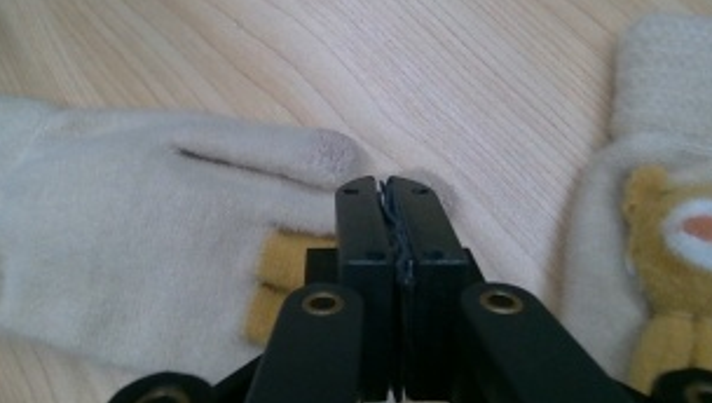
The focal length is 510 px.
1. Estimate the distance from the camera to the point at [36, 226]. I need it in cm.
The point at [36, 226] sits 15.5 cm from the camera.
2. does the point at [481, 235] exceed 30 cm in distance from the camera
No
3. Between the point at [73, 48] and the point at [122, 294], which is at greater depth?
Of the point at [73, 48] and the point at [122, 294], the one sitting further away is the point at [73, 48].
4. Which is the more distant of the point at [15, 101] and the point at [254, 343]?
Of the point at [15, 101] and the point at [254, 343], the one with the larger depth is the point at [15, 101].
